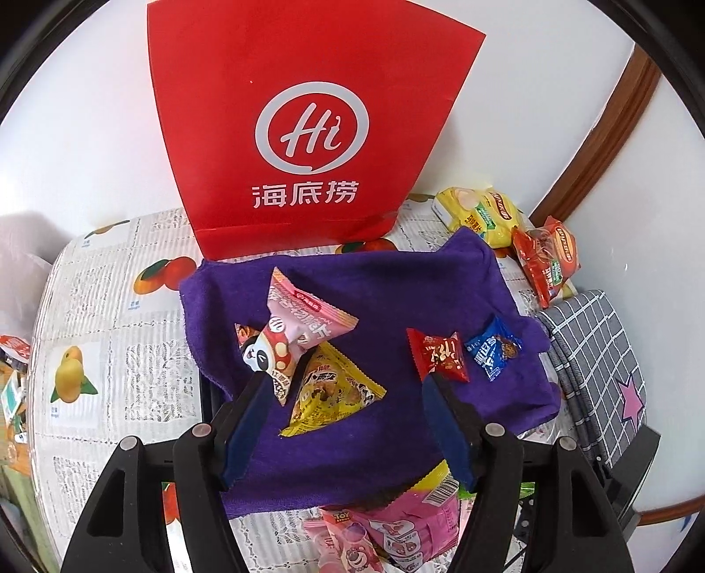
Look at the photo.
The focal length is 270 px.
Between the spot at pixel (x=286, y=129) and the spot at pixel (x=556, y=312), the object deeper in the scene is the spot at pixel (x=556, y=312).
The scene depth at the spot at pixel (x=120, y=315) is 8.6 in.
The camera sees the spot at pixel (x=344, y=346) at a depth of 9.8 in.
Relative to the camera, the spot at pixel (x=272, y=199) sits at a depth of 8.7 in.
The extra depth of the spot at pixel (x=529, y=209) over the spot at pixel (x=379, y=80) is 15.1 in.
